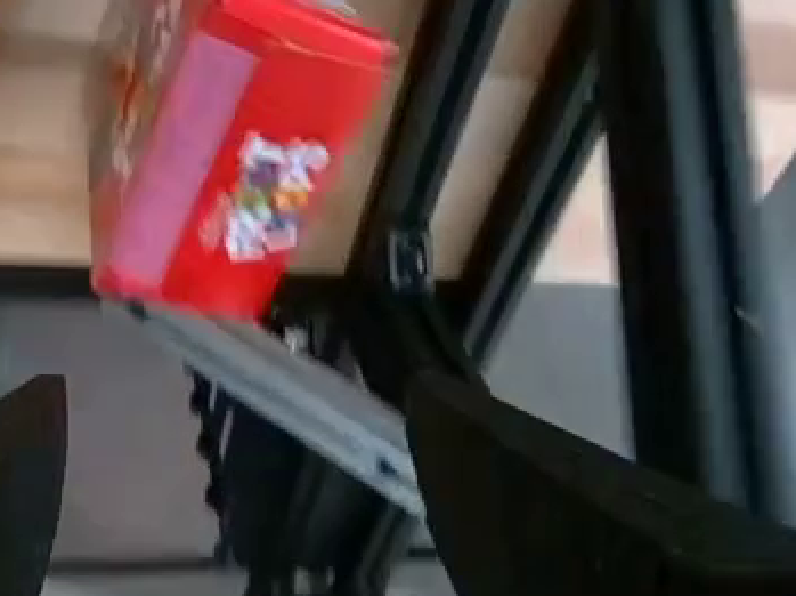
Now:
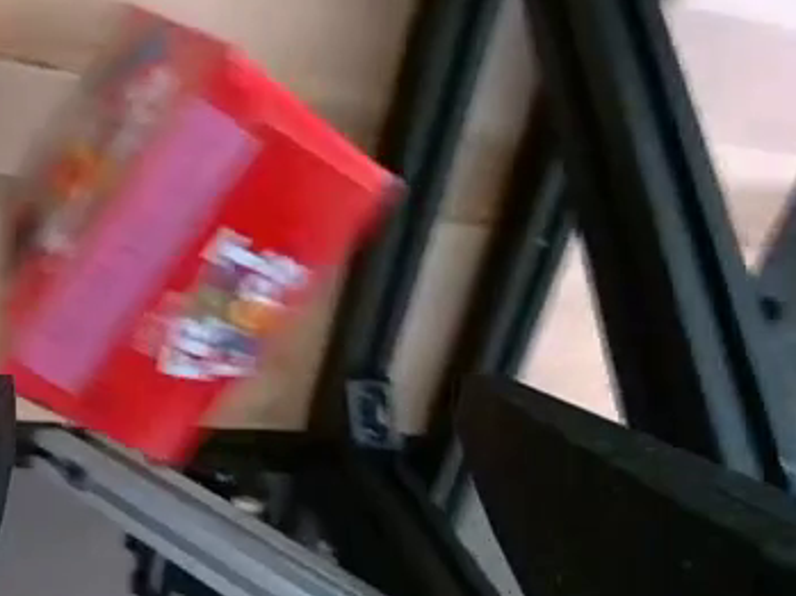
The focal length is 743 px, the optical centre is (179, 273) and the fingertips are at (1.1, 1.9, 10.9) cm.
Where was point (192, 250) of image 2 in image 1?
[228, 155]
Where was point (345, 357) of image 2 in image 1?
[387, 207]
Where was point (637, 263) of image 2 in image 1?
[645, 151]
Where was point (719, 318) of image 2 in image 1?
[715, 200]
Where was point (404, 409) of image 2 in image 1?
[440, 258]
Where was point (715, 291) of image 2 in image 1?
[716, 176]
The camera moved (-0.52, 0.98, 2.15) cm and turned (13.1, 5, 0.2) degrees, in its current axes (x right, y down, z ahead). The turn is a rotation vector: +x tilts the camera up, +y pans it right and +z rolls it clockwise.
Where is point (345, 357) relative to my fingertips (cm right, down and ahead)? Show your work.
Match in image 1: (387, 207)
Lens distortion: small
Without the rotation = (387, 207) rotated by (-13.1, -5, -0.2) degrees = (319, 377)
Disparity in x = 319 - 345 = -26 px
Pixels from centre = 319 - 179 = 140 px
Depth = (focal length × move right - pixels from centre × move ahead) / disparity = (743 × (-0.52) - 140 × 2.15) / (-26) = (-386.36 - 301) / (-26) = -687.36 / (-26) = 26.4 cm
Right of the camera = (x - centre x) × depth / focal length = (345 - 179) × 26.4 / 743 = 5.9 cm
Down from the camera = (y - centre y) × depth / focal length = (357 - 273) × 26.4 / 743 = 3.0 cm
Offset = (right, down, depth) - fingertips = (5.9, 3.0, 26.4) - (1.1, 1.9, 10.9) = (4.8, 1.1, 15.5) cm
Is that point where the fingertips would close? no
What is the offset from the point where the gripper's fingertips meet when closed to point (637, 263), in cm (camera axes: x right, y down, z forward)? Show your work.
Match in image 1: (645, 151)
Lens distortion: small
Without the rotation = (645, 151) rotated by (-13.1, -5, -0.2) degrees = (555, 322)
Disparity in x = 555 - 637 = -82 px
Pixels from centre = 555 - 179 = 376 px
Depth = (focal length × move right - pixels from centre × move ahead) / disparity = (743 × (-0.52) - 376 × 2.15) / (-82) = (-386.36 - 808.4) / (-82) = -1194.76 / (-82) = 14.6 cm
Right of the camera = (x - centre x) × depth / focal length = (637 - 179) × 14.6 / 743 = 9.0 cm
Down from the camera = (y - centre y) × depth / focal length = (263 - 273) × 14.6 / 743 = -0.2 cm
Offset = (right, down, depth) - fingertips = (9.0, -0.2, 14.6) - (1.1, 1.9, 10.9) = (7.9, -2.1, 3.7) cm
Is that point where the fingertips would close? no
